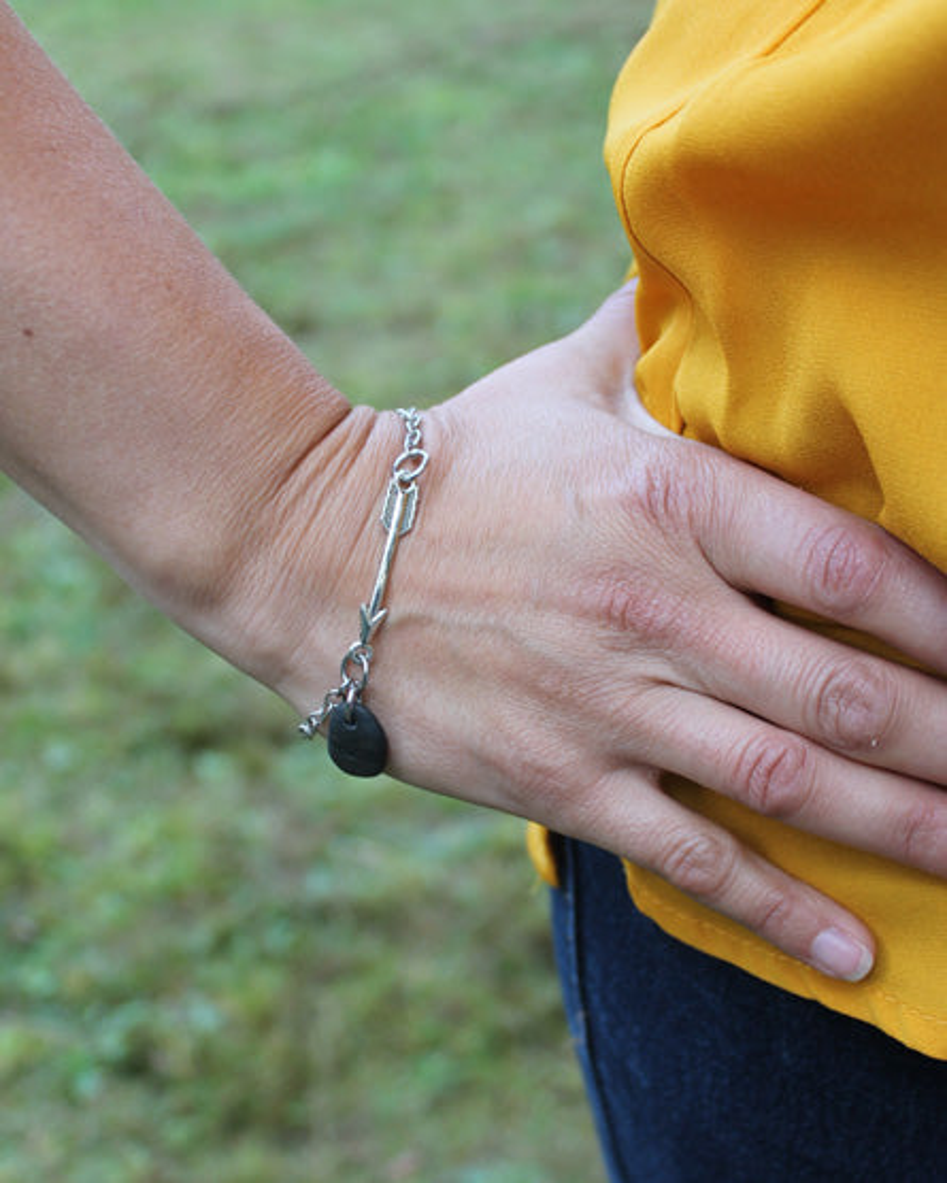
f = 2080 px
Which of the spot at pixel (x=882, y=298) and the black stone pendant is at the front, depth-wise?
A: the black stone pendant B: the spot at pixel (x=882, y=298)
B
Measured from the camera, is the spot at pixel (x=264, y=445) farther than the spot at pixel (x=875, y=179)?
A: Yes B: No
A
How far is the silver bracelet from me, looking through this camera?
A: 6 inches B: 3 inches C: 16 inches D: 10 inches
C
How far back from the lens is the spot at pixel (x=730, y=754)?
A: 15 inches B: 8 inches
A
Tell me the distance between the silver bracelet at (x=358, y=658) and the spot at pixel (x=264, y=445). No need to be exact.
2 inches
I'd like to know the distance between the spot at pixel (x=882, y=298) and the black stone pendant at (x=356, y=741).
A: 11 inches B: 5 inches
B
